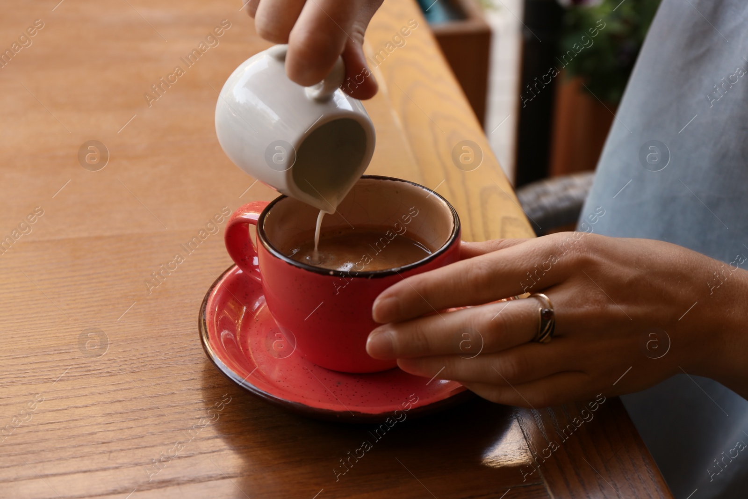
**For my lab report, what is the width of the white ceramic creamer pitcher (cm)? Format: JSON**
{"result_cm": 6.8}

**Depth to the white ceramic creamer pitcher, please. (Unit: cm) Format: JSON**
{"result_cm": 45.3}

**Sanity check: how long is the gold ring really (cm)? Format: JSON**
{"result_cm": 2.2}

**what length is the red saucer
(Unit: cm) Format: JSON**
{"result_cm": 12.9}

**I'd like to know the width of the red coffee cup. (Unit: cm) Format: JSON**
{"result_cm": 9.4}

